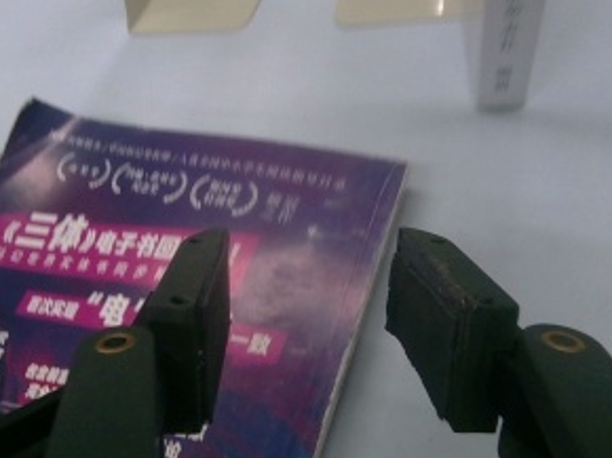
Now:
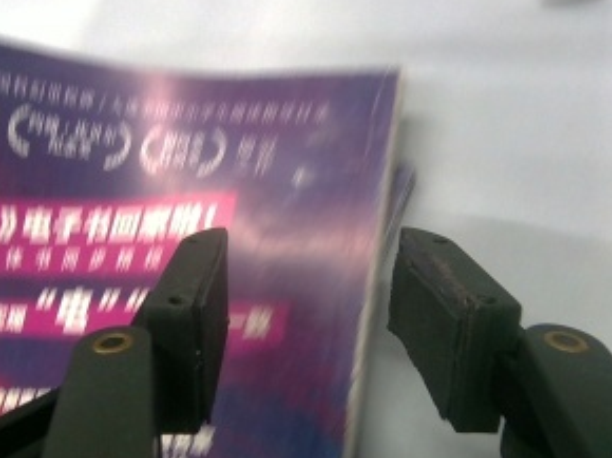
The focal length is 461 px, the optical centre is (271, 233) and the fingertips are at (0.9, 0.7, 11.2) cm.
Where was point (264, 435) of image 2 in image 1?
[251, 435]
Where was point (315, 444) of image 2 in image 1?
[291, 447]
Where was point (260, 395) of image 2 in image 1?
[249, 401]
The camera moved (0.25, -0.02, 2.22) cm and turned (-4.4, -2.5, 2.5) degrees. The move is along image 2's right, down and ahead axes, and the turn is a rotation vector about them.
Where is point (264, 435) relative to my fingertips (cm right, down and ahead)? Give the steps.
Match in image 1: (251, 435)
Lens distortion: small
With the camera's turn undone = (251, 435) rotated by (4.4, 2.5, -2.5) degrees = (279, 394)
Disparity in y = 394 − 435 = -41 px
Pixels from centre = 394 − 233 = 161 px
Depth = (focal length × move down − pixels from centre × move ahead) / disparity = (461 × (-0.02) − 161 × 2.22) / (-41) = (-9.22 − 357.42) / (-41) = -366.64 / (-41) = 8.9 cm
Right of the camera = (x − centre x) × depth / focal length = (264 − 271) × 8.9 / 461 = -0.1 cm
Down from the camera = (y − centre y) × depth / focal length = (435 − 233) × 8.9 / 461 = 3.9 cm
From the fingertips = (right, down, depth) − fingertips = (-0.1, 3.9, 8.9) − (0.9, 0.7, 11.2) = (-1.0, 3.2, -2.3) cm
Between the fingers? no
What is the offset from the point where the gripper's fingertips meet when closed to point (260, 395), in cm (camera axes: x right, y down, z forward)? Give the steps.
Match in image 1: (249, 401)
Lens distortion: small
With the camera's turn undone = (249, 401) rotated by (4.4, 2.5, -2.5) degrees = (276, 362)
Disparity in y = 362 − 395 = -33 px
Pixels from centre = 362 − 233 = 129 px
Depth = (focal length × move down − pixels from centre × move ahead) / disparity = (461 × (-0.02) − 129 × 2.22) / (-33) = (-9.22 − 286.38) / (-33) = -295.6 / (-33) = 9.0 cm
Right of the camera = (x − centre x) × depth / focal length = (260 − 271) × 9.0 / 461 = -0.2 cm
Down from the camera = (y − centre y) × depth / focal length = (395 − 233) × 9.0 / 461 = 3.2 cm
From the fingertips = (right, down, depth) − fingertips = (-0.2, 3.2, 9.0) − (0.9, 0.7, 11.2) = (-1.1, 2.5, -2.2) cm
Between the fingers? maybe
